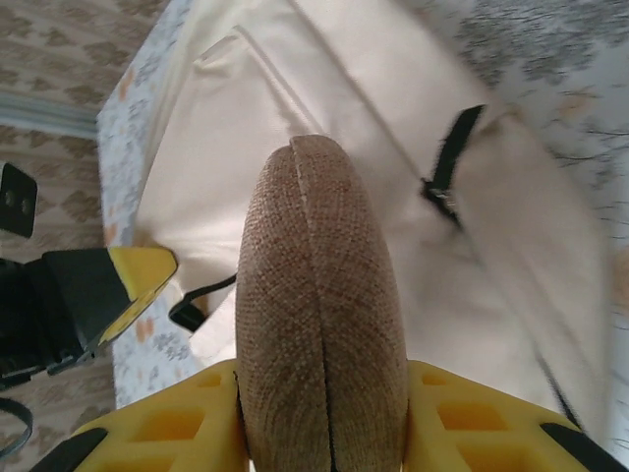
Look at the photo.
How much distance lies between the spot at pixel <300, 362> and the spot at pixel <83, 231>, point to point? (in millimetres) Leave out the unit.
853
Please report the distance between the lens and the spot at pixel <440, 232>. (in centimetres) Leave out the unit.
18.5
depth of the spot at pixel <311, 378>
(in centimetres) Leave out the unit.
6.2
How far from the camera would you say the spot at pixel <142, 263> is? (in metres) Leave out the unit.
0.235
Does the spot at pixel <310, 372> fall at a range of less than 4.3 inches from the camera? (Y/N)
Y
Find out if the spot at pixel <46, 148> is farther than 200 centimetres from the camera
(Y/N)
N
